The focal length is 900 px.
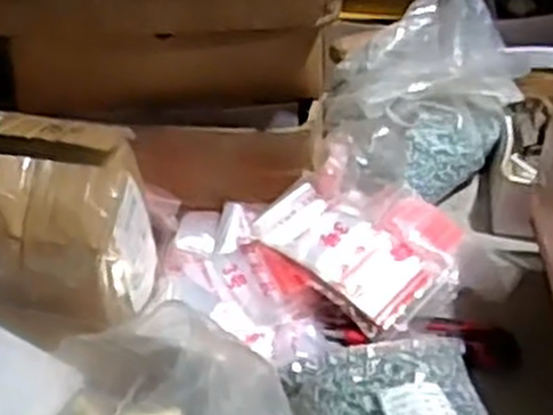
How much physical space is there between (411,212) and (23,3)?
1.320ft

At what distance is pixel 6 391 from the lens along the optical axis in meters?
0.64

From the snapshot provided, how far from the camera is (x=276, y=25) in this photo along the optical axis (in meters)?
0.75

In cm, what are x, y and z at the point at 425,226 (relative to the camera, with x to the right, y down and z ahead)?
(13.1, 1.6, 86.1)

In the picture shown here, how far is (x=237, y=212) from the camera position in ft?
2.86

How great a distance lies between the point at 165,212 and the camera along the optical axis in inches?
32.52

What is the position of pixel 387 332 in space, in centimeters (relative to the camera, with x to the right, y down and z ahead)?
(8.7, 10.2, 77.8)

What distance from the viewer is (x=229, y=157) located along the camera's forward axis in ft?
2.81

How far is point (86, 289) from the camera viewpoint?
690 millimetres

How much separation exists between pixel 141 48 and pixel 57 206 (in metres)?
0.17

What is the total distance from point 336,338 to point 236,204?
0.17 metres

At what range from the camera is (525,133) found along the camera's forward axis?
967 mm

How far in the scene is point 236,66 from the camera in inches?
31.33

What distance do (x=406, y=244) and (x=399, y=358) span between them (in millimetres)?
146

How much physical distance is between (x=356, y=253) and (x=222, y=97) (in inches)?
7.18

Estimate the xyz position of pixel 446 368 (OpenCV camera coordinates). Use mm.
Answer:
(122, 119, 715)

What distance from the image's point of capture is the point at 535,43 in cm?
106.5

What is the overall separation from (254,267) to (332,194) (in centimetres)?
12.1
